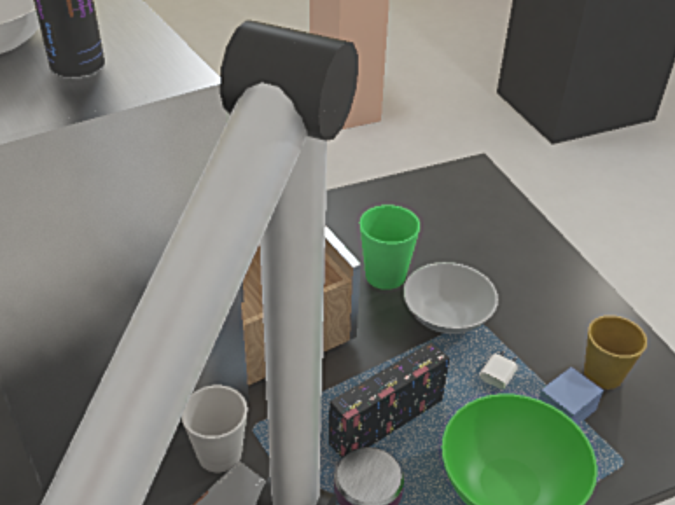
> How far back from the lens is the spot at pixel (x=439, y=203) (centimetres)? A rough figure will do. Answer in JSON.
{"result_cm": 144}
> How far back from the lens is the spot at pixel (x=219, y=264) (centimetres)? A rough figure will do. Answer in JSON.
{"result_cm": 47}
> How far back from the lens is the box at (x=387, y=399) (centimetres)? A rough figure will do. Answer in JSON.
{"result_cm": 101}
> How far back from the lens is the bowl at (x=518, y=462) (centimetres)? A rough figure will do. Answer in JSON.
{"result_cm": 104}
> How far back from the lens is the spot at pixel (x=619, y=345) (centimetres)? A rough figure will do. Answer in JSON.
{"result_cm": 115}
